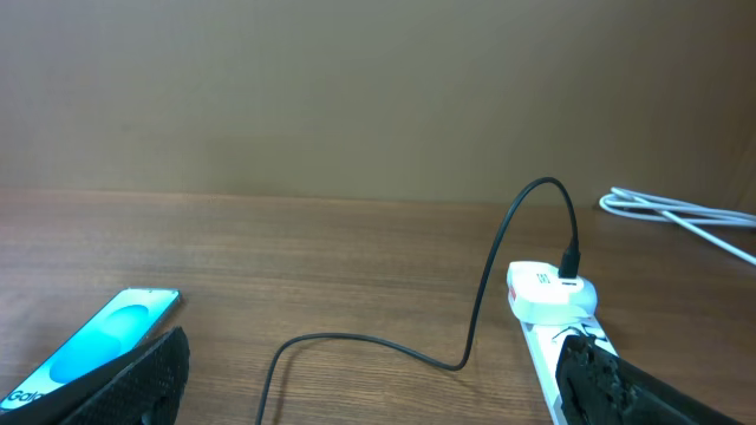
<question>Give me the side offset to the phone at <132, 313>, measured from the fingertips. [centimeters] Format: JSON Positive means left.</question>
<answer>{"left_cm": 23.8}</answer>
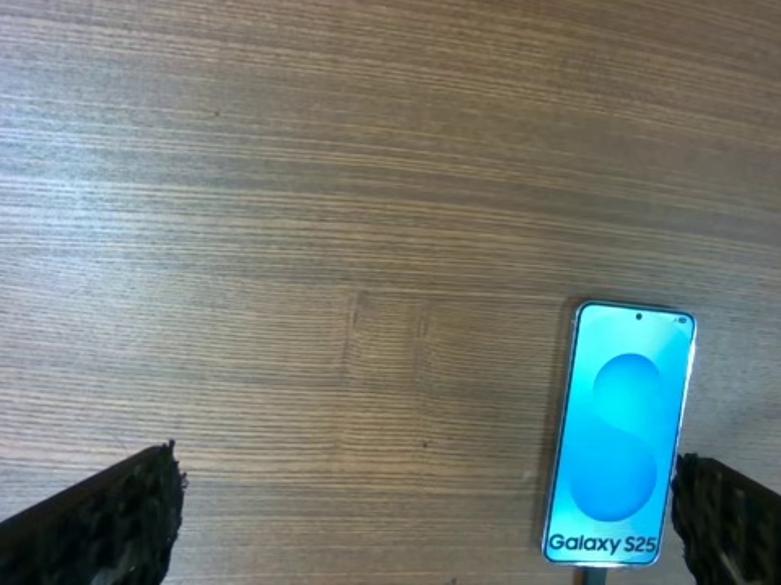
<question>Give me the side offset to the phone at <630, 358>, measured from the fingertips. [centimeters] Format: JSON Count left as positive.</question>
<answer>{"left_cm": -10.5}</answer>
